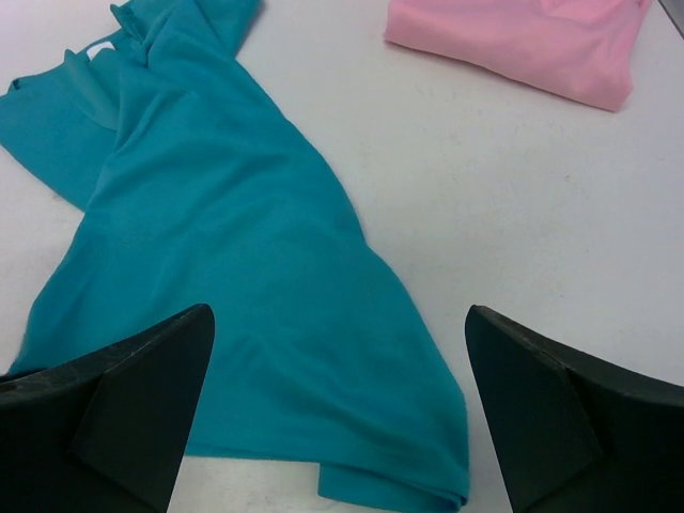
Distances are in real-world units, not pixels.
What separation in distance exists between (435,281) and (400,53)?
0.23 metres

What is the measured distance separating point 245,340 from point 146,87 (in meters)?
0.25

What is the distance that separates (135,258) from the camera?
34.3 cm

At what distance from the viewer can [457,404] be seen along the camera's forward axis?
30.2cm

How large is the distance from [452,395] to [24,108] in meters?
0.46

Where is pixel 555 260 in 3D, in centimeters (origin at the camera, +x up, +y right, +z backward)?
(-0.4, 17.6, -34.2)

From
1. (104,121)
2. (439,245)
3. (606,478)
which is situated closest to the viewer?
(606,478)

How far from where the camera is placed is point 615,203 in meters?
0.36

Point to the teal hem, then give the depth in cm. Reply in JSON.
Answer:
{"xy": [395, 486], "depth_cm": 28.4}

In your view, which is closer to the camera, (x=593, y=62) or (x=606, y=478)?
(x=606, y=478)

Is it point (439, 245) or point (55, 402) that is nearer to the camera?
point (55, 402)

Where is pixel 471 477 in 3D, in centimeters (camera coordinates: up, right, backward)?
(-15.4, 9.1, -28.9)

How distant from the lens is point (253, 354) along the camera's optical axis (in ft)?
1.03

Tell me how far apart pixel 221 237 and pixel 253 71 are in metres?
0.18

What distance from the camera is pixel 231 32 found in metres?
0.42

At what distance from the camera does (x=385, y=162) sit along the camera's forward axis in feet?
1.23

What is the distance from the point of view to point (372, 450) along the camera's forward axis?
291mm

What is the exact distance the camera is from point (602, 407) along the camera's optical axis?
2.73 inches
